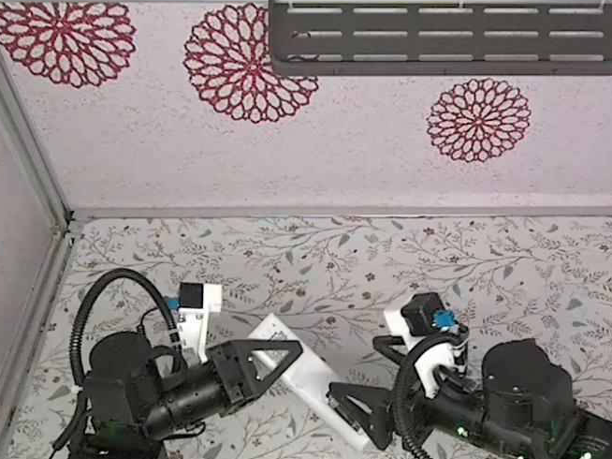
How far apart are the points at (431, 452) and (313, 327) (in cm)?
27.1
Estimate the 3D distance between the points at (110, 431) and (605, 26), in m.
0.81
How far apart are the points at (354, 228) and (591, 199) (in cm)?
44.5
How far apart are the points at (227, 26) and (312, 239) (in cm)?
37.0
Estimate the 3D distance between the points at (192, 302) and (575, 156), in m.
0.75
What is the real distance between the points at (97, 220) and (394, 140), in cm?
54.7
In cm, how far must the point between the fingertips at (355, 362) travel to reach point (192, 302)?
18.8
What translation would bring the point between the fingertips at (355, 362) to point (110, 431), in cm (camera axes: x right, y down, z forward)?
-23.0, 5.7, -6.1
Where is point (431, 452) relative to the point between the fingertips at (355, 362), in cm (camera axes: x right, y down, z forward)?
10.3, 15.0, 22.9
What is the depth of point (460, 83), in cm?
109.7
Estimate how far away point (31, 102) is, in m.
1.10
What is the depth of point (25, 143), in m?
1.13
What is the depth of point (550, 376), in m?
0.55
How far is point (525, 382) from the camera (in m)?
0.55
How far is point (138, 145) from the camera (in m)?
1.17
